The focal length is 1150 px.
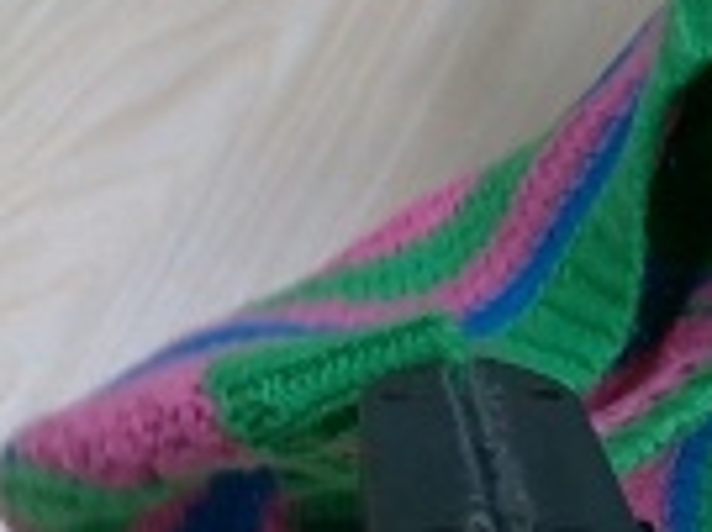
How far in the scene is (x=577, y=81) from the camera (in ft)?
1.010

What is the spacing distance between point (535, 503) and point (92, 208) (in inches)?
7.85

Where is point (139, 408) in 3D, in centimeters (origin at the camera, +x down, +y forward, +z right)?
(1.8, 14.5, -2.8)

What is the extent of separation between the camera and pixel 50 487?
159 millimetres

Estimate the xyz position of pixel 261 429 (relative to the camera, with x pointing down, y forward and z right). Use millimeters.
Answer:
(19, 131, -11)

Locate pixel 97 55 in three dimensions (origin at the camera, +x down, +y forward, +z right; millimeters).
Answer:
(-54, 302, -66)

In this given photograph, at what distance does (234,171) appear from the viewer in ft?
0.909

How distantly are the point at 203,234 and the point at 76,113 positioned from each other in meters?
0.052

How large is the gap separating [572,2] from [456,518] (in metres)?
0.271

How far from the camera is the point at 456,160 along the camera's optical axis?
28.5 centimetres

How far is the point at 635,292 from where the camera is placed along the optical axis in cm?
15.8

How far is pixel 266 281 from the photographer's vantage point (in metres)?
0.254

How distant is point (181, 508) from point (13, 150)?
14.1 cm

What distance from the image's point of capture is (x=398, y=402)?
104 mm

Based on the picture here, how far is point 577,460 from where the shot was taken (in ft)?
0.296

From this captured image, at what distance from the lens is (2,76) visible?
294 mm
